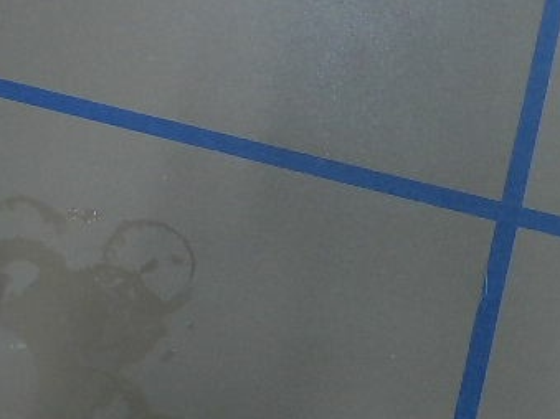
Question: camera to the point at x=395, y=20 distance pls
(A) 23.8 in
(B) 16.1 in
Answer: B

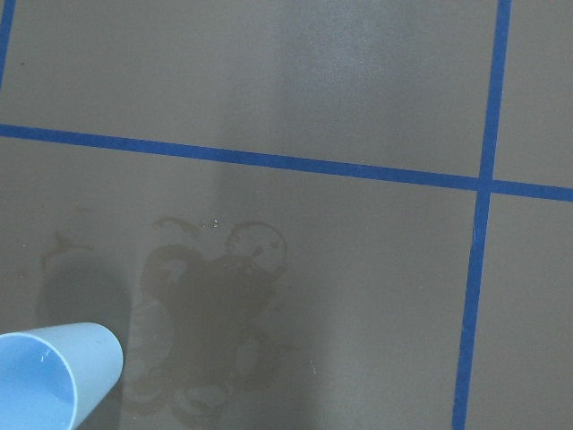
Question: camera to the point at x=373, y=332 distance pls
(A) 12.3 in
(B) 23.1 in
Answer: A

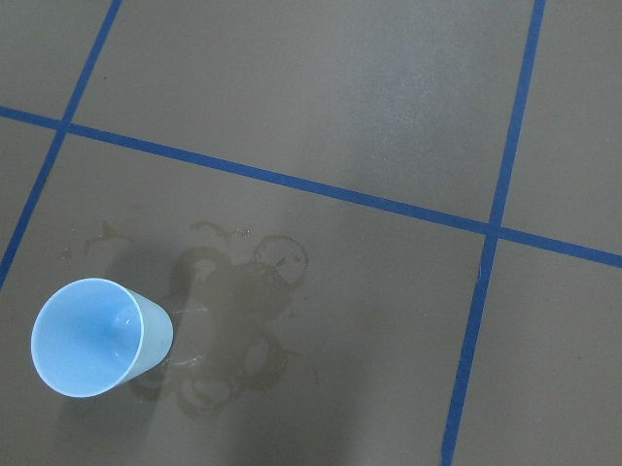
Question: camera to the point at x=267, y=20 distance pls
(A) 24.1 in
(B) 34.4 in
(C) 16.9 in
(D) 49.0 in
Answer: C

